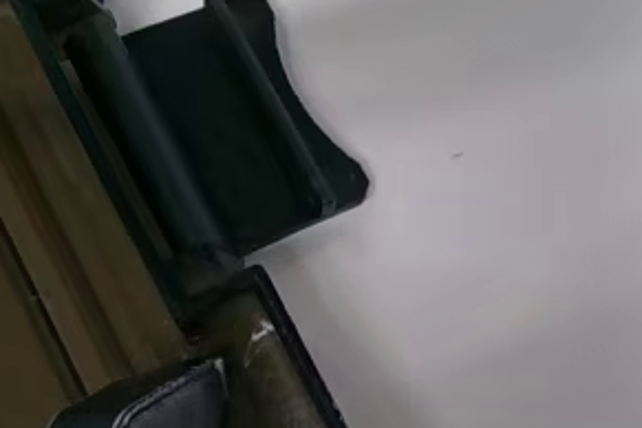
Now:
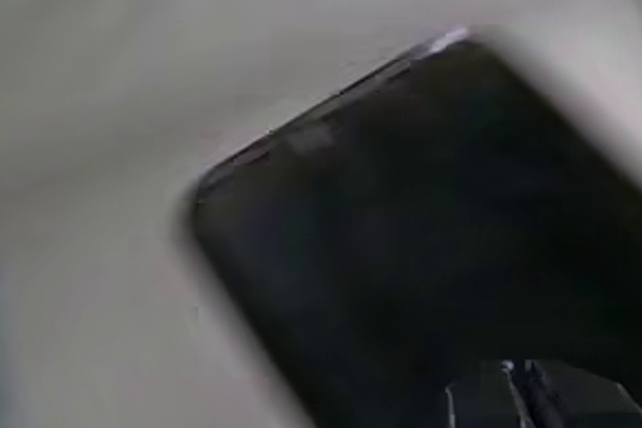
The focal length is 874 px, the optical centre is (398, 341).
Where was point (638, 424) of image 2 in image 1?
on the gripper
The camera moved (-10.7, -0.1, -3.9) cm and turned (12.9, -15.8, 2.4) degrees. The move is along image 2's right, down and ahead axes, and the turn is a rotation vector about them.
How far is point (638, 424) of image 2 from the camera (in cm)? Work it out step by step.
Same point in image 1: it moves with the camera, so can't triangulate
Depth ~ 7.5 cm
